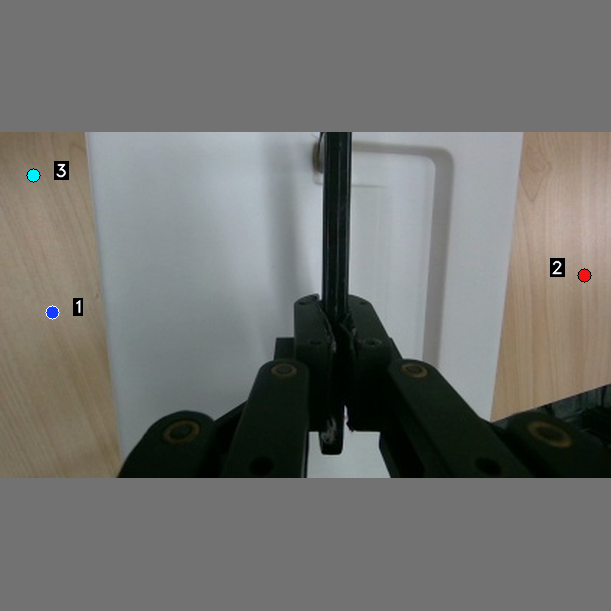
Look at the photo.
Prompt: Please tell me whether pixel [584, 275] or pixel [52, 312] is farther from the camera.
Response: pixel [584, 275]

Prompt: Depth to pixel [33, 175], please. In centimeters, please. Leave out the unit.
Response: 17.0

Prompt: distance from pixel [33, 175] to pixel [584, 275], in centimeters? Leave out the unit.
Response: 37.8

